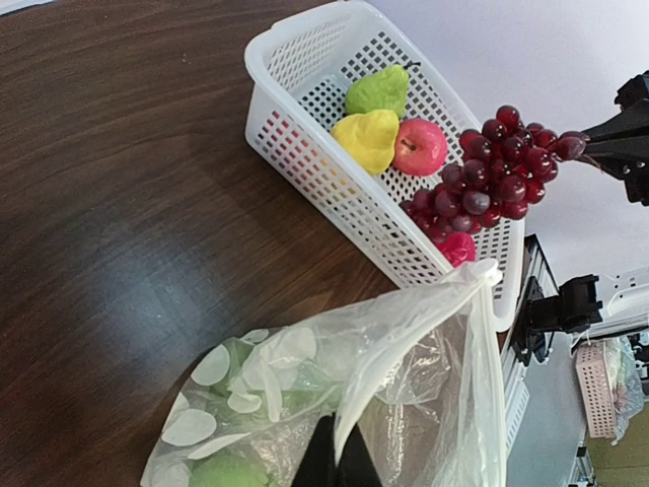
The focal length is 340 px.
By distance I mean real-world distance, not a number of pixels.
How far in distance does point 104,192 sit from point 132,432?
0.177 metres

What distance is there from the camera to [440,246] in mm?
340

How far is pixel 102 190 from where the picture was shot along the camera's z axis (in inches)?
8.58

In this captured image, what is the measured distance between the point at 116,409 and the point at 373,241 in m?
0.254

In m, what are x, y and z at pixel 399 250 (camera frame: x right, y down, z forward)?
(0.058, -0.004, 0.296)

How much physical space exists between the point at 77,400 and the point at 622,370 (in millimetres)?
1083

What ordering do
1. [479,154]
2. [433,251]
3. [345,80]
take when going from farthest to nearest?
[345,80], [433,251], [479,154]

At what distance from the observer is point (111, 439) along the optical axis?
0.175 metres

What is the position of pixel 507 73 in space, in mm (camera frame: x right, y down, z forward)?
(342, -354, 546)

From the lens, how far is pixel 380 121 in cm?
30.8

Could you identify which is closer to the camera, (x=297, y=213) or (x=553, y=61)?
(x=297, y=213)

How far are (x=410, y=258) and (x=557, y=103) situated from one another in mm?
522

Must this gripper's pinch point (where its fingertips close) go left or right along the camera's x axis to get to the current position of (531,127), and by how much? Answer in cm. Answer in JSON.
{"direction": "right", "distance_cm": 15.0}

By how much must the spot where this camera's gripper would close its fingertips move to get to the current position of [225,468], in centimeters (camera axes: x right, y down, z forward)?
(-6.7, 7.8, 8.1)

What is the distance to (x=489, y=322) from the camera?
0.143 m

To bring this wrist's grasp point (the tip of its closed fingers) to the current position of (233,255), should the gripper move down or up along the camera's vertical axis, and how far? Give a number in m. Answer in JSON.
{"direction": "up", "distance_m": 0.052}

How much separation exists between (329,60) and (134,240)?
1.038 ft

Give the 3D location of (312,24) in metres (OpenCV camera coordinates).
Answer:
(-0.018, -0.209, 0.264)

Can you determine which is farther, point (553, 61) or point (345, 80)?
point (553, 61)

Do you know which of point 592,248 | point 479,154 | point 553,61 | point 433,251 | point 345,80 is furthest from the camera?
point 592,248

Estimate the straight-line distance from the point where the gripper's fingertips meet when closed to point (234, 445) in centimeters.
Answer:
13.2

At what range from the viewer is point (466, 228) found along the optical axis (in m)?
0.263

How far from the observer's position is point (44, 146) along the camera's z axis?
0.631ft

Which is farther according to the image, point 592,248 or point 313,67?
point 592,248

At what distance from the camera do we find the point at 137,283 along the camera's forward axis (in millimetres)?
219

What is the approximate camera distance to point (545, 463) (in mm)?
498

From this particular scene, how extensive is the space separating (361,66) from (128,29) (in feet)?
0.937
